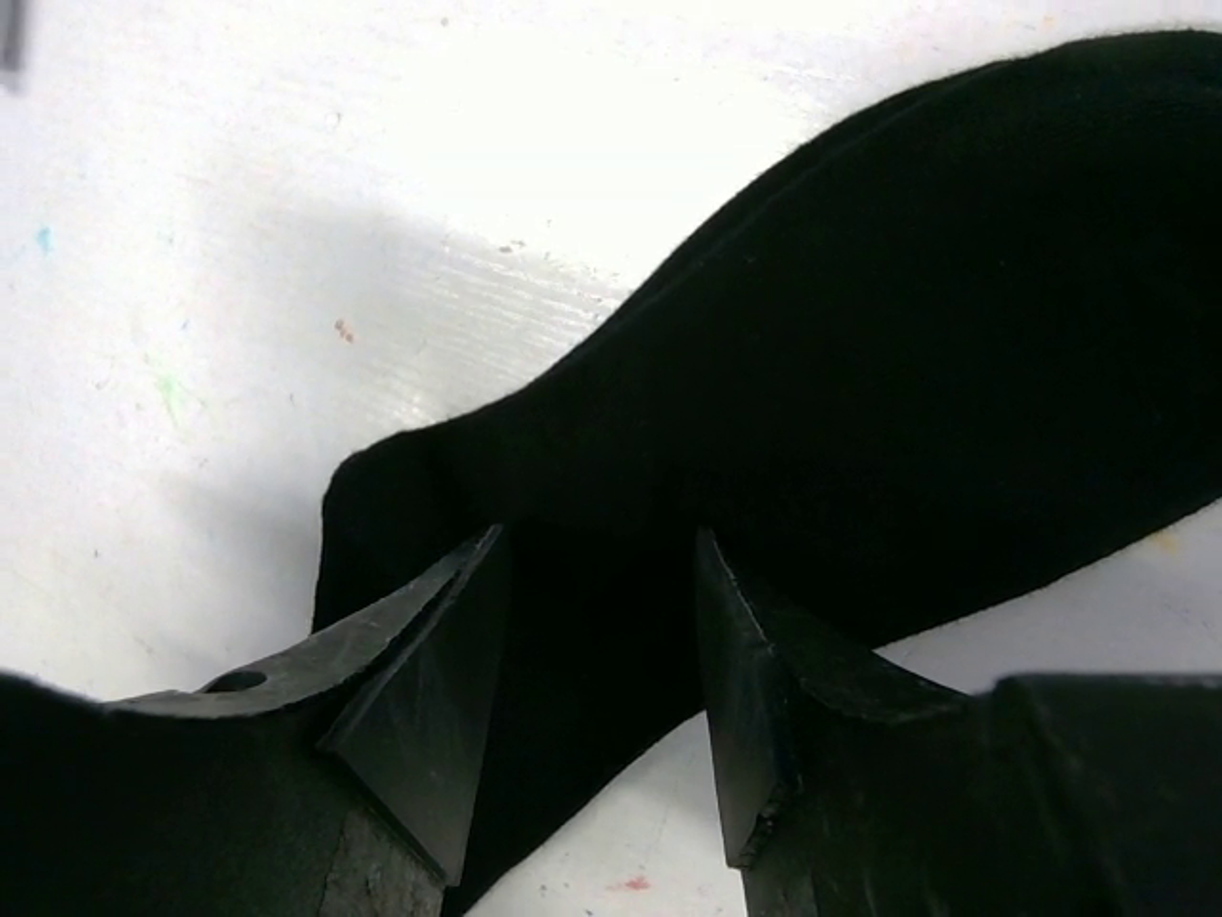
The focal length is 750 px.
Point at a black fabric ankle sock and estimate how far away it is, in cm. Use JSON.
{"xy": [923, 373], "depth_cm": 12.6}
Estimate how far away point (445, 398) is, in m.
0.168
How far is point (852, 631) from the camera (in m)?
0.141
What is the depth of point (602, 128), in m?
0.142
